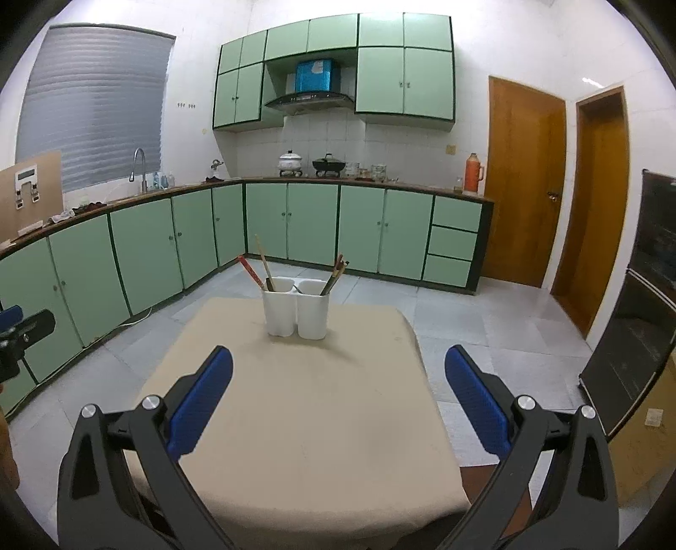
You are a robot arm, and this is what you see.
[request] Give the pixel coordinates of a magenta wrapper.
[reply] I can't find the magenta wrapper in this picture.
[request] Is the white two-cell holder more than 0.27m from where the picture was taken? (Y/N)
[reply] Y.
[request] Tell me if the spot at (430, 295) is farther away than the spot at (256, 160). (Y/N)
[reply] N.
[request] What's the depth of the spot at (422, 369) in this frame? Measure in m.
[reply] 0.51m, roughly.
